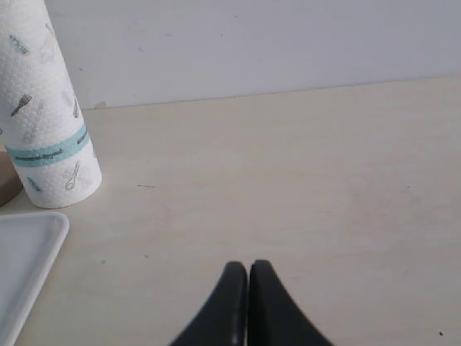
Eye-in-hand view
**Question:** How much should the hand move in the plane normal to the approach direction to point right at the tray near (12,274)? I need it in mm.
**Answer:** Left by 215 millimeters; down by 139 millimeters

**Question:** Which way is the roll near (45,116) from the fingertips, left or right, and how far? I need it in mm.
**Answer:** Left by 195 millimeters

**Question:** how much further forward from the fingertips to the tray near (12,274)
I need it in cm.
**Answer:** 22.4 centimeters

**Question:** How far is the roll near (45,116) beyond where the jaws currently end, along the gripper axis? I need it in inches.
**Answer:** 11.7 inches

